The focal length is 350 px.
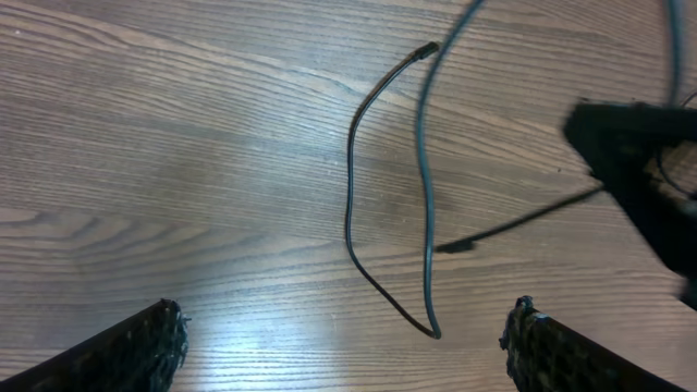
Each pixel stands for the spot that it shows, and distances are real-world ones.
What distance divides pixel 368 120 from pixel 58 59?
0.265 metres

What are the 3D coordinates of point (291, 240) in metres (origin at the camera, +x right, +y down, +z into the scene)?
(-0.058, 0.043, 0.353)

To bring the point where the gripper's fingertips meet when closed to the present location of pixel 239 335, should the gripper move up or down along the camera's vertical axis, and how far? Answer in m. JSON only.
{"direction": "down", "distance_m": 0.106}

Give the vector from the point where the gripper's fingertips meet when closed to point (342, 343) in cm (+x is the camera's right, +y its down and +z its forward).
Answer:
(-0.7, 12.6, 28.9)

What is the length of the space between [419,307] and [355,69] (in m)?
0.269

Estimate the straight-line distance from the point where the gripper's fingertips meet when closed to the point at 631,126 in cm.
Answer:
15.1

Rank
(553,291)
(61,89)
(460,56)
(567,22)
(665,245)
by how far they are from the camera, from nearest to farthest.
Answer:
(665,245)
(61,89)
(460,56)
(567,22)
(553,291)

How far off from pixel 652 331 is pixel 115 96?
0.744 m

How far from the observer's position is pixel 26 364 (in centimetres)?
30.4

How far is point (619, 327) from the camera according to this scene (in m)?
0.501

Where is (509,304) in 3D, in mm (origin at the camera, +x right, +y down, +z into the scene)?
(199, 135, 440)

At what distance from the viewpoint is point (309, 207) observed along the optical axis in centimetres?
35.3

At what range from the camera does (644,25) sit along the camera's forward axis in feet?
1.432

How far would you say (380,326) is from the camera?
1.294ft

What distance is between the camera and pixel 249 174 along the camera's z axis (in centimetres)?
33.3

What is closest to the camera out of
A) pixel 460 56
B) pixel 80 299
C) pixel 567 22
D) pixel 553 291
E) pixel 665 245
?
pixel 665 245

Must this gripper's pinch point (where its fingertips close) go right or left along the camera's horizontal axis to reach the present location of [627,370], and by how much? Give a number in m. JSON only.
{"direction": "right", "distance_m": 0.050}

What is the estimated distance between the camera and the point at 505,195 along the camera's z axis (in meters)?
0.415

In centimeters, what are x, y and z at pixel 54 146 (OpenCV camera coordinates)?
(-24.2, -4.1, 28.7)

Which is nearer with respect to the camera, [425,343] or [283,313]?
[283,313]

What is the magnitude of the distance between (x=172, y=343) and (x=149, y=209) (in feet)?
0.854

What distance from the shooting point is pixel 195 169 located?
0.319 metres

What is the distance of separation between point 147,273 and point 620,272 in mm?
585

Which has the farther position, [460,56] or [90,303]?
[460,56]

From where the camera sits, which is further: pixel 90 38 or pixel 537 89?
pixel 537 89

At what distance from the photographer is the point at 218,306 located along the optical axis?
342mm

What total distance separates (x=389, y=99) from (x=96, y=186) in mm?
279
